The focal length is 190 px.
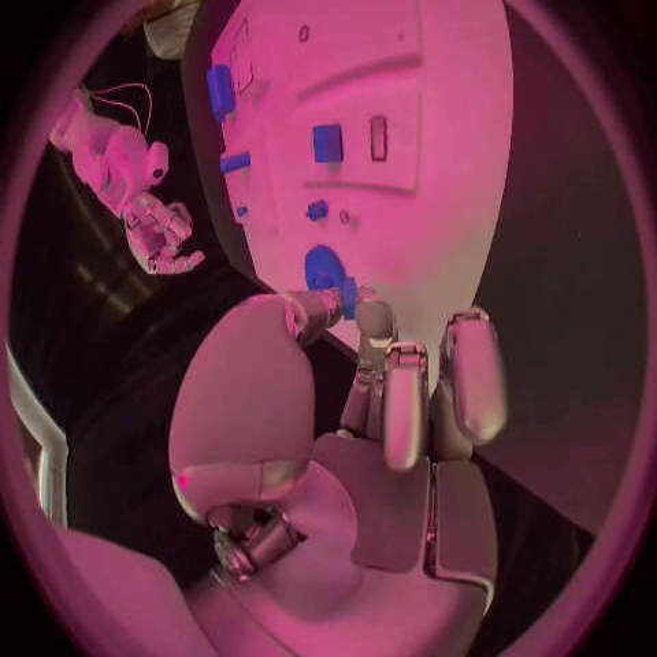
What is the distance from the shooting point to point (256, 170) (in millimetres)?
194

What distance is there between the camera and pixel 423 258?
5.05 inches

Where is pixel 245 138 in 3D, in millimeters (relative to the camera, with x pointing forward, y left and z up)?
(179, 112, 199)

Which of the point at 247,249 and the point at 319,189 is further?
the point at 247,249

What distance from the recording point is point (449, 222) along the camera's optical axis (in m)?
0.102

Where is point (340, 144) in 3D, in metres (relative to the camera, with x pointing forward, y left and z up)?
(0.117, -0.007, 0.114)

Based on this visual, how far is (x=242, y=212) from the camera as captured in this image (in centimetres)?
25.2

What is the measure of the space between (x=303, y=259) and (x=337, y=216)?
80 mm

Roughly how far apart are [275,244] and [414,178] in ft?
0.680

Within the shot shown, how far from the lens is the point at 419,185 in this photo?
103 millimetres

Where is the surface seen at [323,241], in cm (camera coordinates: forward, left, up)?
(19.0, 0.8, 7.5)

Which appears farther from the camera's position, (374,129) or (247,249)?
(247,249)

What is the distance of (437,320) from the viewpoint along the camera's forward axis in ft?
0.474

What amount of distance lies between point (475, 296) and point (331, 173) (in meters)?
0.140

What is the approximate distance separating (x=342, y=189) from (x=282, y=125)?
8.8 centimetres

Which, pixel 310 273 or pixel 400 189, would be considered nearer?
pixel 400 189

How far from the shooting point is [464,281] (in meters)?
0.114

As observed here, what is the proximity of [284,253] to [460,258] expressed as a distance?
0.221 meters

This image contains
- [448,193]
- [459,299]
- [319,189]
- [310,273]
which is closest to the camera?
[448,193]

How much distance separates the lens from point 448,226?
104 millimetres

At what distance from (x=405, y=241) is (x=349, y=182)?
0.060 meters

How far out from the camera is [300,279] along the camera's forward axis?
25.6 cm

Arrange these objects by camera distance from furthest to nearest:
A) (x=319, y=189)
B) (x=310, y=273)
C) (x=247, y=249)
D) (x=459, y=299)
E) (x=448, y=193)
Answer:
(x=247, y=249), (x=310, y=273), (x=319, y=189), (x=459, y=299), (x=448, y=193)
